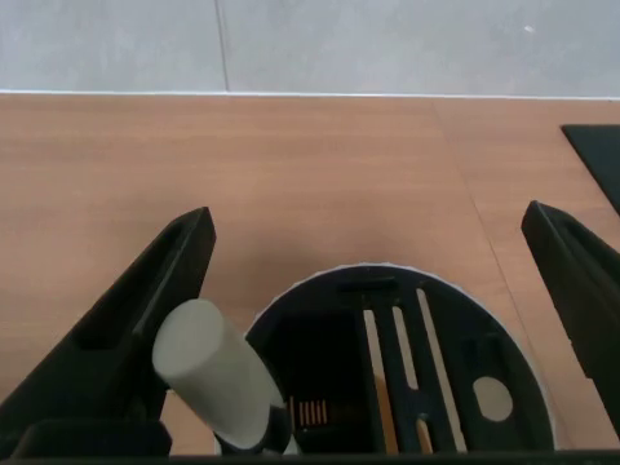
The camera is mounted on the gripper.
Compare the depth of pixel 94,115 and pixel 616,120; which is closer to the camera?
Pixel 94,115
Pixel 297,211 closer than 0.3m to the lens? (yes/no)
No
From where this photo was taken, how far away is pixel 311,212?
0.483m
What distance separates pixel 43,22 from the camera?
0.531m
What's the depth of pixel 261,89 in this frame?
0.620m
